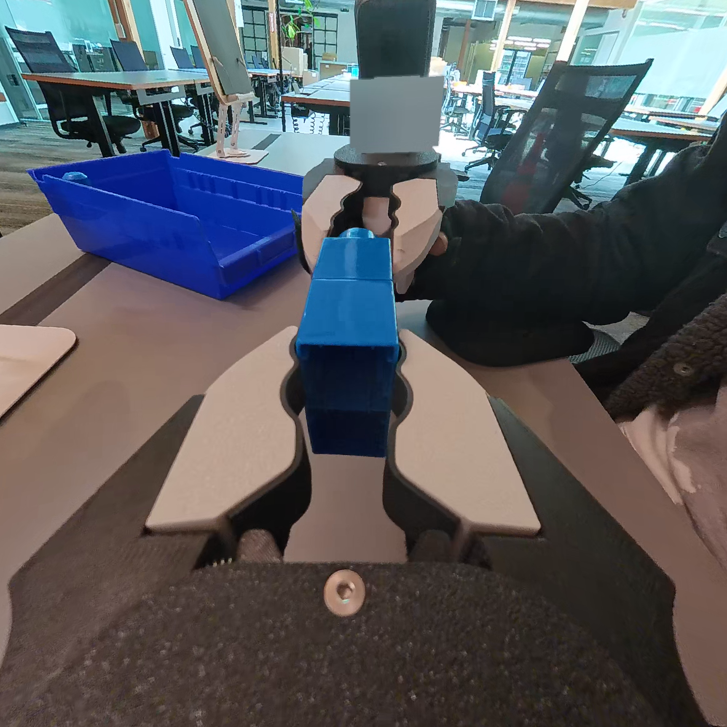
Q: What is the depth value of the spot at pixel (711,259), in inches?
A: 11.5in
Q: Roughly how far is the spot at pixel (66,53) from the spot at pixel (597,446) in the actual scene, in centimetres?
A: 700.9cm
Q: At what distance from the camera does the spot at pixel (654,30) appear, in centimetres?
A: 484.4cm
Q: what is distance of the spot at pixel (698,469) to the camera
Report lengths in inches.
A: 10.1in
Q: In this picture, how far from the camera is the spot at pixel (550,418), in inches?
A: 12.1in
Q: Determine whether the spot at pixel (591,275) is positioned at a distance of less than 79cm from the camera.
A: yes
